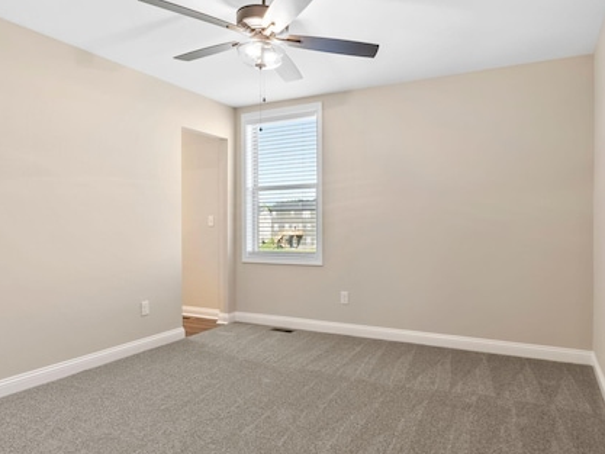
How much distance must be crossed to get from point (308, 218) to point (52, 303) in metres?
2.45

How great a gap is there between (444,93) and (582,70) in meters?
1.09

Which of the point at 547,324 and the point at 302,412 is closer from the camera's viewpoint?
the point at 302,412

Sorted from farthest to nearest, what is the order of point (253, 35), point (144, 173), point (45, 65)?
point (144, 173), point (45, 65), point (253, 35)

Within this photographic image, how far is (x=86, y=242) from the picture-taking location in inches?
132

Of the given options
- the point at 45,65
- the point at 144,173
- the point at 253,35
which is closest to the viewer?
the point at 253,35

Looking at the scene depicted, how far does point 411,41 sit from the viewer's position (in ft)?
9.90

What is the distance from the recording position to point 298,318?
4.48 m

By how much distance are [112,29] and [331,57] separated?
1632 millimetres

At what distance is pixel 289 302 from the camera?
4.55 meters

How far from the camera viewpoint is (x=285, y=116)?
4.56m

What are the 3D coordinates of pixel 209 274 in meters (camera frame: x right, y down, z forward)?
(-1.13, 0.59, 5.06)

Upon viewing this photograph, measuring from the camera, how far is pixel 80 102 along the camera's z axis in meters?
3.32

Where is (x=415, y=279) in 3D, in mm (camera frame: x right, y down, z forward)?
(1094, 500, 3860)

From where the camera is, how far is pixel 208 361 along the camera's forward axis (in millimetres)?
3451

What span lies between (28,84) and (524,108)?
12.7 feet

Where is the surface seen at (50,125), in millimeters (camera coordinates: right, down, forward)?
(-1878, -761, 3124)

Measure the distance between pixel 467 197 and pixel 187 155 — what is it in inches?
131

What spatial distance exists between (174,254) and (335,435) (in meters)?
2.59

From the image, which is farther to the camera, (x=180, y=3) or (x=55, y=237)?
(x=55, y=237)

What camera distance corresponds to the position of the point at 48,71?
310 centimetres

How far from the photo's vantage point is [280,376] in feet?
10.1

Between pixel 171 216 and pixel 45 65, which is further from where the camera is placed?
pixel 171 216
